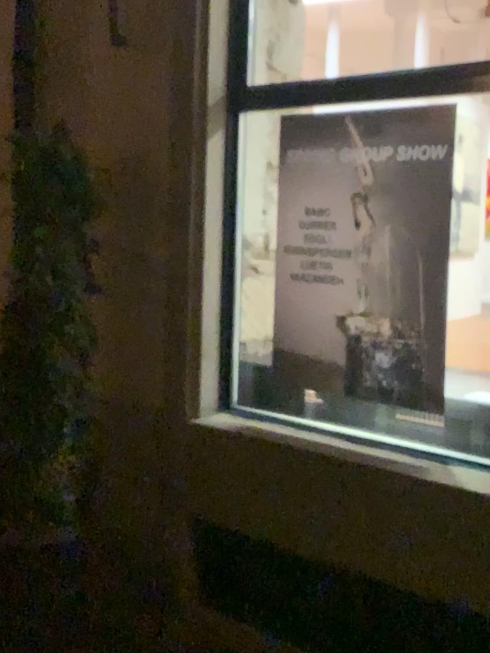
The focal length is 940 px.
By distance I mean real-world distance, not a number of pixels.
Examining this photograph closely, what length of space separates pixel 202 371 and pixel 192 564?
0.84m

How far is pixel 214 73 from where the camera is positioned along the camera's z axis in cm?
388

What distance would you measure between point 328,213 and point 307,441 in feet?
2.95

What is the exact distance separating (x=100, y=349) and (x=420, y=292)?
1571mm

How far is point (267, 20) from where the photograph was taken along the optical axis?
4.29 meters

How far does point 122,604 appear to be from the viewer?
4.18 m

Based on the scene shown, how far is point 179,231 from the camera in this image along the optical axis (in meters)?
4.03

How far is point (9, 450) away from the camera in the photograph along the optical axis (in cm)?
400

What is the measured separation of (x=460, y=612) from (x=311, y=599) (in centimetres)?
70

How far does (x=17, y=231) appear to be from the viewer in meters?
4.08

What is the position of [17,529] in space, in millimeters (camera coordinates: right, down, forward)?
(-928, 824, 3950)

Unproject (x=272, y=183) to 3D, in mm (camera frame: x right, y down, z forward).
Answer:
(124, -662, 4319)

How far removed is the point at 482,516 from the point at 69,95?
273cm

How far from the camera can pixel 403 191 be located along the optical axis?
3.44 meters

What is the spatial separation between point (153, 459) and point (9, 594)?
2.62 feet

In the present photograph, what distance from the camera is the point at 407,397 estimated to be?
11.6 ft

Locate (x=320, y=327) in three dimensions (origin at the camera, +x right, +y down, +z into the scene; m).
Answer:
(0.30, 0.00, 3.83)

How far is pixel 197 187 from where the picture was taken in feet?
13.0
